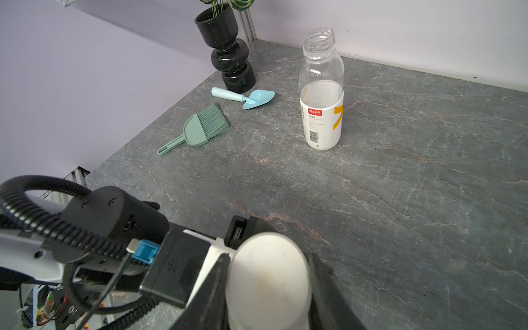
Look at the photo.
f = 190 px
### How far left or right should I steer the arm to line up with the green hand brush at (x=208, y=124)?
[A] right by 154 mm
[B] left by 154 mm
[B]

### how far from the white cap at (x=268, y=290) are the gripper tips right now
Use mm.
19 mm

### Tell me the distance between the camera and the green hand brush.
[A] 950 mm
[B] 484 mm
[C] 247 mm
[D] 1863 mm
[B]

